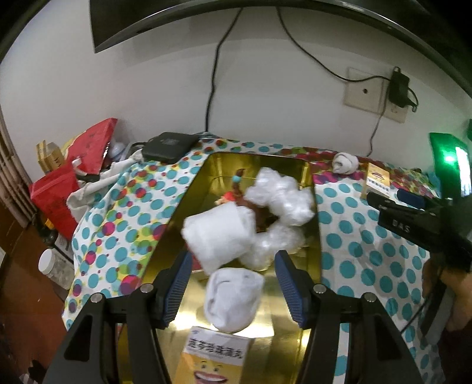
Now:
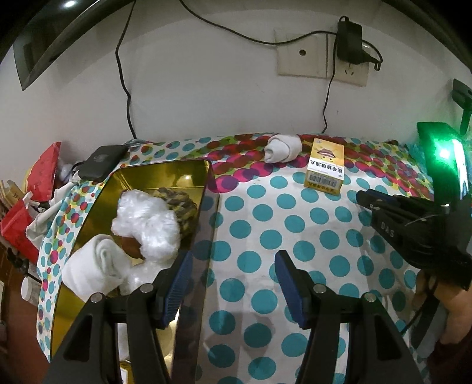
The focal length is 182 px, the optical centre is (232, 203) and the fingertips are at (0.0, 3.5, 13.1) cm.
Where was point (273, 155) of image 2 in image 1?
[341, 167]
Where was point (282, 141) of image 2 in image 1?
[347, 157]
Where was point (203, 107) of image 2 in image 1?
[281, 118]
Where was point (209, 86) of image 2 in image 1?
[290, 101]
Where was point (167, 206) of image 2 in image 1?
[296, 185]
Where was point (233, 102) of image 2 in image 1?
[306, 119]
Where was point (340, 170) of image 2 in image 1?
[387, 189]
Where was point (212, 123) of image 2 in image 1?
[285, 133]
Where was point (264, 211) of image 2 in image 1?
[338, 207]
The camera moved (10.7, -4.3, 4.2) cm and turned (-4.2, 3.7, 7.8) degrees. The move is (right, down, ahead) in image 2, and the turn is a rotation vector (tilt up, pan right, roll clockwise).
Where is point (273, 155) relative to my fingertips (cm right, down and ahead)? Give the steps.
Same point in image 1: (341, 167)
Lens distortion: too large to triangulate
Depth by eye ≈ 23.7 cm
Right of the camera ≈ 5.5 cm
Down from the camera ≈ -6.5 cm
From the fingertips = (right, down, depth) − fingertips = (5.5, -6.5, 23.7) − (0.0, 3.5, 13.1) = (5.5, -10.0, 10.6) cm
Between the fingers? no
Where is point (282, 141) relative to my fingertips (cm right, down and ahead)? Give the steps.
Same point in image 1: (347, 157)
Lens distortion: too large to triangulate
Depth by eye ≈ 24.1 cm
Right of the camera ≈ 7.1 cm
Down from the camera ≈ -8.9 cm
From the fingertips = (right, down, depth) − fingertips = (7.1, -8.9, 24.1) − (0.0, 3.5, 13.1) = (7.1, -12.4, 11.0) cm
Between the fingers? no
